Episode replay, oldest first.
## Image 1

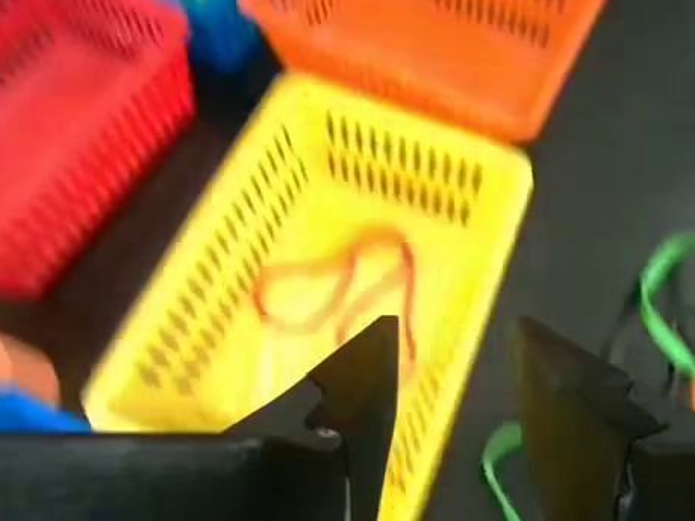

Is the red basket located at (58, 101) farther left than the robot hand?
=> yes
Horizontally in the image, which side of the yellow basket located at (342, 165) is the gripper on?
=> right
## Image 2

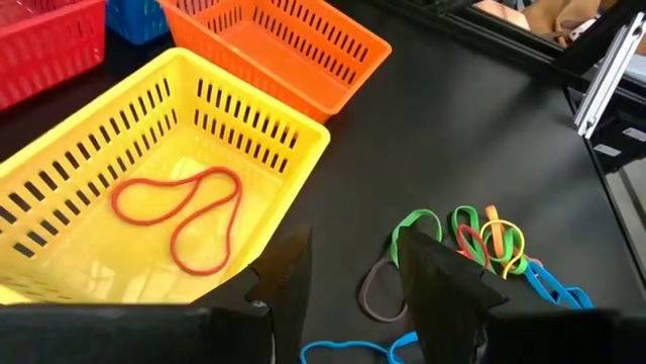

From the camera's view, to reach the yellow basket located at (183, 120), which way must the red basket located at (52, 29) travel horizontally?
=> right
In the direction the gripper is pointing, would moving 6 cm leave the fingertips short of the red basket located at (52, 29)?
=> yes
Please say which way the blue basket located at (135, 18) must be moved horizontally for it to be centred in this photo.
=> right
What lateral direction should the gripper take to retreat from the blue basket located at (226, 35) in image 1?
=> right
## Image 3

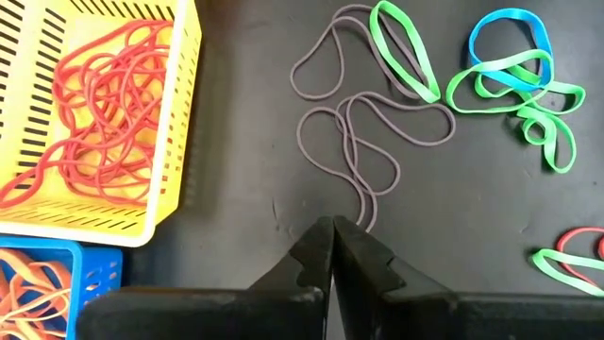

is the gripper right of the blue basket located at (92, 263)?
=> yes
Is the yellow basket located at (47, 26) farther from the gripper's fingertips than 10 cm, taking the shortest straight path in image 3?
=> yes
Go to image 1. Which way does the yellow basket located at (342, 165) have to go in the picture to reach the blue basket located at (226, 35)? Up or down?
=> up
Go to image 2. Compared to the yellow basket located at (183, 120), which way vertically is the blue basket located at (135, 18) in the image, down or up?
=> up
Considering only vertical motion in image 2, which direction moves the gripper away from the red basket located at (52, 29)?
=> down
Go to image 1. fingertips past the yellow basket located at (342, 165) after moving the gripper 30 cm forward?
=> yes
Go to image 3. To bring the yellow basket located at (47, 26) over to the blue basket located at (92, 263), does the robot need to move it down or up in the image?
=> down
